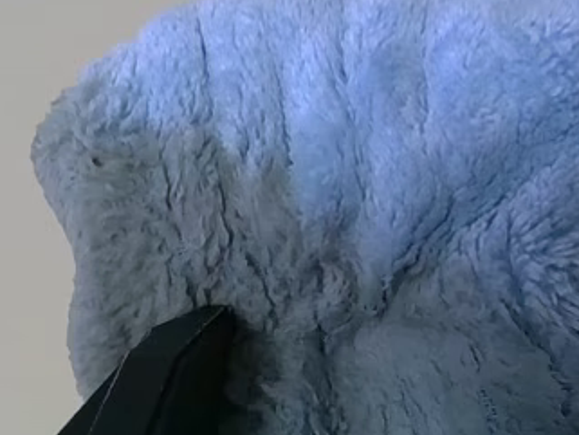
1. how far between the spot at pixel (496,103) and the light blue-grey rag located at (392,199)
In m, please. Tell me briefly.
It's about 0.019 meters.
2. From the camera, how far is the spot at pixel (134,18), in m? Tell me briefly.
Depth: 0.185 meters.
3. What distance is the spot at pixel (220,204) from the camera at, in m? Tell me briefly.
The spot at pixel (220,204) sits about 0.106 meters away.
